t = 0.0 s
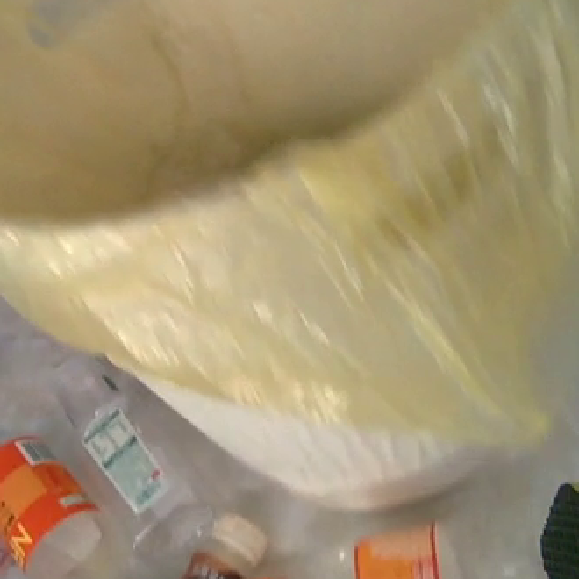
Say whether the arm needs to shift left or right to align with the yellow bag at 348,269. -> Right.
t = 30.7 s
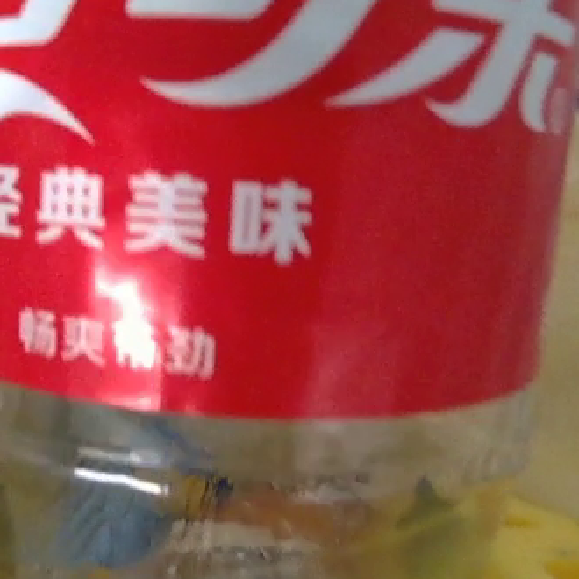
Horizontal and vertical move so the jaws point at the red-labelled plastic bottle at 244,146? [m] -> Right 0.002 metres; up 0.056 metres.
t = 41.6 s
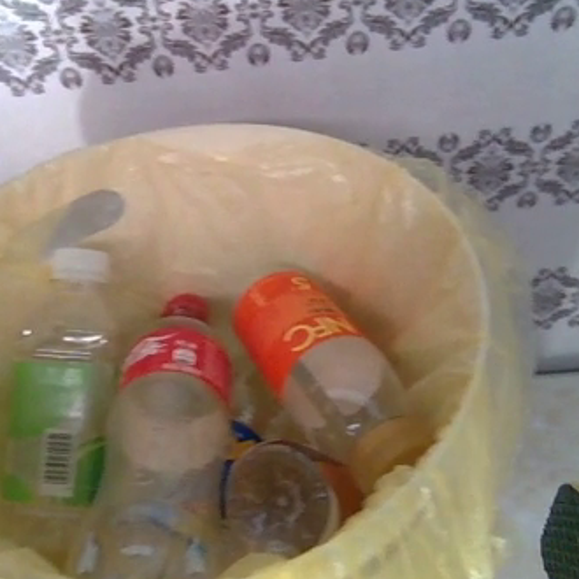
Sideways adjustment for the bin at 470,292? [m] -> Right 0.105 metres.
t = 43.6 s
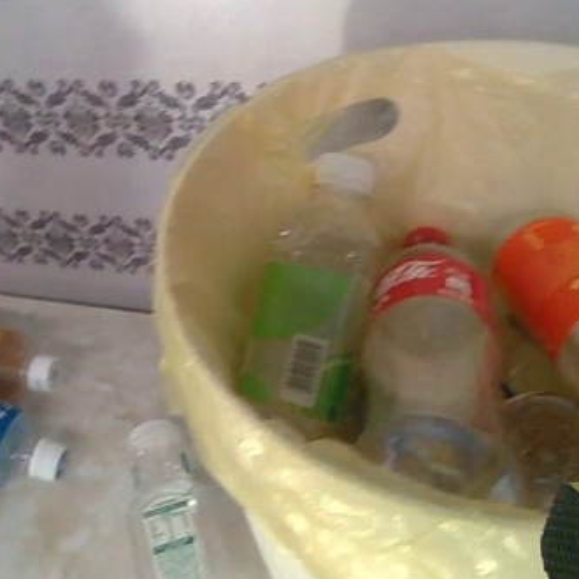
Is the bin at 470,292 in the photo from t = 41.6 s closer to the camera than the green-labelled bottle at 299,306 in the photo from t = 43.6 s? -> Yes.
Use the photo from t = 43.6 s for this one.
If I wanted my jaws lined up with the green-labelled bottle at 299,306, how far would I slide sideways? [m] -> Right 0.046 metres.
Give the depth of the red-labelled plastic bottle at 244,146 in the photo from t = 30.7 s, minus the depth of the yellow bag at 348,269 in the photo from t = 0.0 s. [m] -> -0.116 metres.
